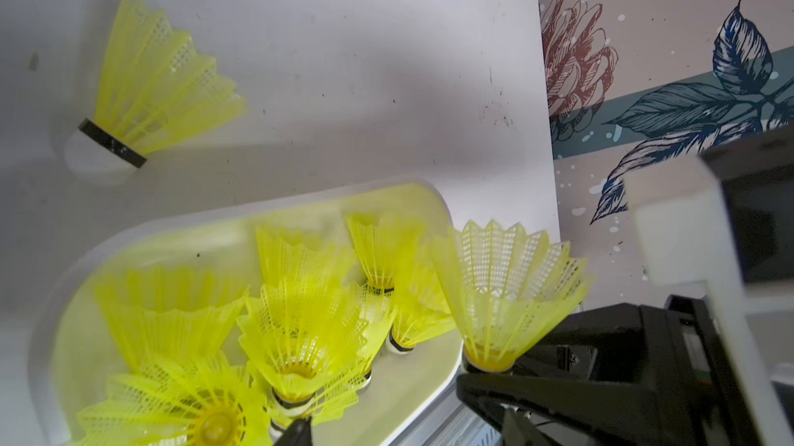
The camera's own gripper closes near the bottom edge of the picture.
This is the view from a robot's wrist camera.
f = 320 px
Does pointing the jaws straight at the shuttlecock at (x=168, y=98) require an upward or a downward shift in the gripper camera image?
a: down
b: up
Answer:
b
Would you need to slide right to line up with the shuttlecock at (x=168, y=98)?
a: Yes
b: No
Answer:
b
